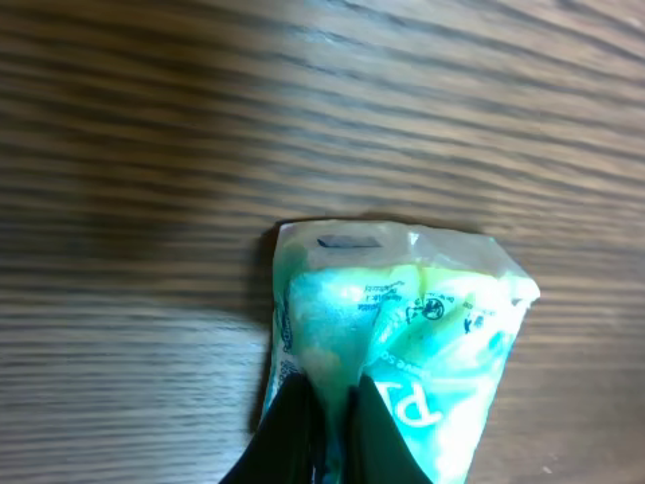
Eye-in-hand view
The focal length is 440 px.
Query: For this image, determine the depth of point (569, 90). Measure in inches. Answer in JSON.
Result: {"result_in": 3.8}
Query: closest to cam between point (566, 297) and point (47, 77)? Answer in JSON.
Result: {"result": "point (47, 77)"}
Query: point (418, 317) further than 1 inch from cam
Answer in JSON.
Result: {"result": true}
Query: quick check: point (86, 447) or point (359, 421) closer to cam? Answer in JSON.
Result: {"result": "point (359, 421)"}
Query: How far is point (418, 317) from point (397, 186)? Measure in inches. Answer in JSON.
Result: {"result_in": 1.2}
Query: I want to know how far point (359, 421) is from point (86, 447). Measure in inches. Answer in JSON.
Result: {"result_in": 3.0}
